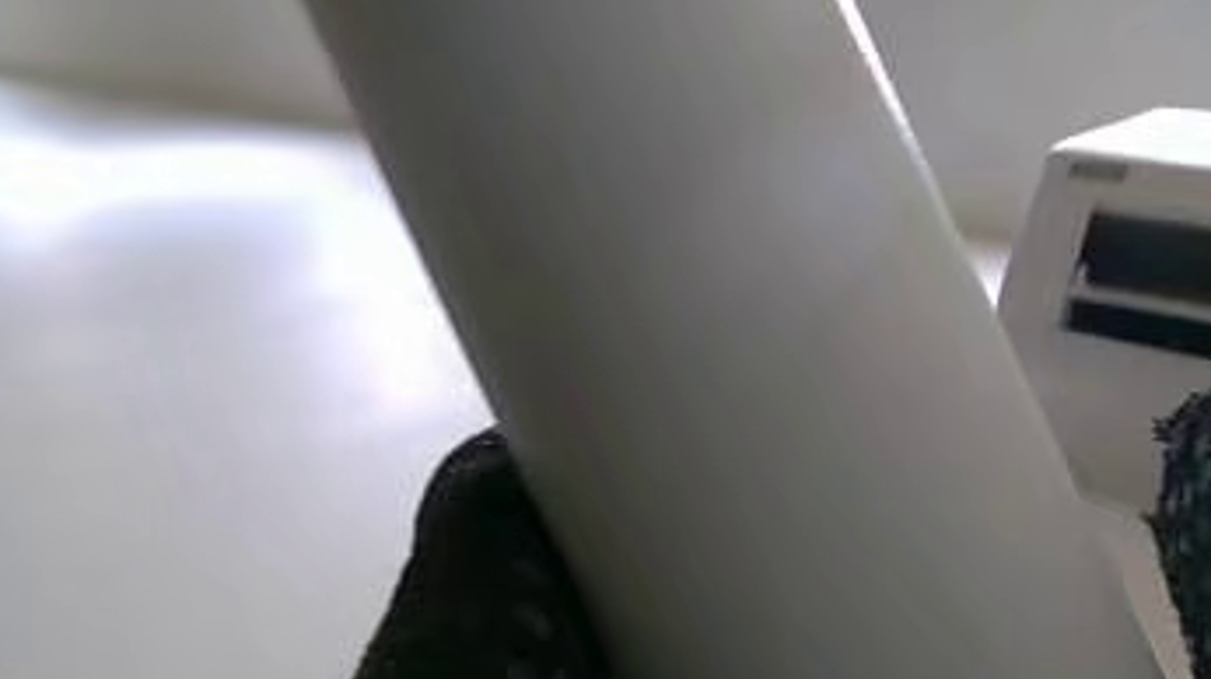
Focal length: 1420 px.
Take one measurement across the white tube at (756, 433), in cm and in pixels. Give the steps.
Physical size ≈ 2.6 cm
Endpoints: (560, 525), (991, 324)
Size in the image = √((991 − 560)² + (525 − 324)²) = 476 px
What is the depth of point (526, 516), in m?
0.078
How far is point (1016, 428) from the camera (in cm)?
7.8
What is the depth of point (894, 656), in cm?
7.2
